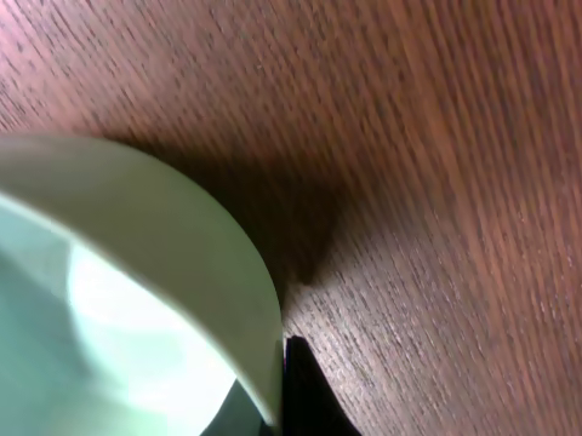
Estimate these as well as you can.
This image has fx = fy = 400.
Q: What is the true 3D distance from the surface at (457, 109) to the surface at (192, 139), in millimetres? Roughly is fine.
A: 59 mm
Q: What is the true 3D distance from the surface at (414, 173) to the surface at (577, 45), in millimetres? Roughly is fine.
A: 37 mm
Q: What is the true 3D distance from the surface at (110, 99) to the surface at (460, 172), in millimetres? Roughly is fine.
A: 82 mm
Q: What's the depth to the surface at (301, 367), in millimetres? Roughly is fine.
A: 76 mm
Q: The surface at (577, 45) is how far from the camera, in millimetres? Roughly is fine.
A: 71 mm
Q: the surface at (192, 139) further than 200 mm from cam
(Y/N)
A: N
